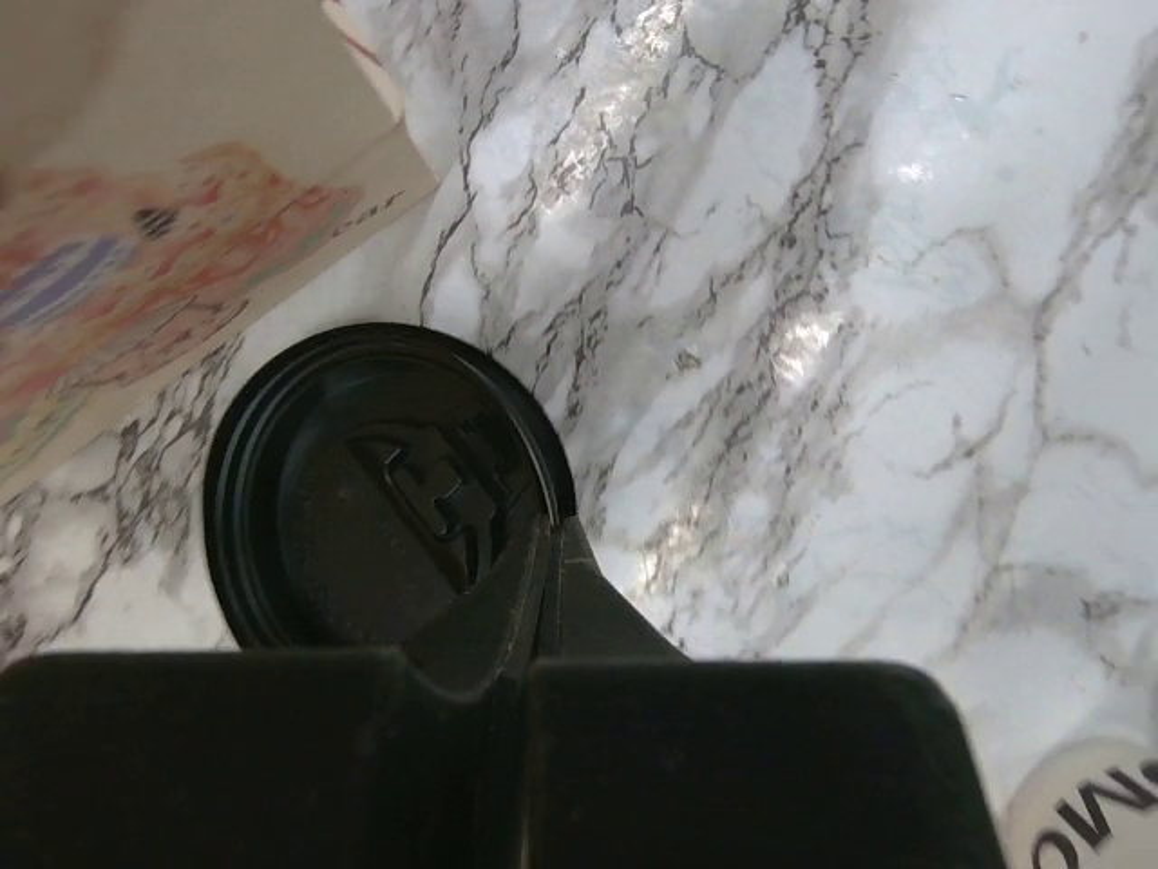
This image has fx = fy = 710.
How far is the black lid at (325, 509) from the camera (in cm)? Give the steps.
Physical size ≈ 9.0 cm
Edge pixels: (217, 591), (508, 373)
Size in the image = √((508 - 217)² + (591 - 373)²) = 364 px
Distance from the camera = focal length · physical size / size in the image = 710 · 9.0 / 364 = 17.6 cm
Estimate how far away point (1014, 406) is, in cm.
20.2
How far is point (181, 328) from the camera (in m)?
0.146
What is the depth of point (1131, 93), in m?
0.189
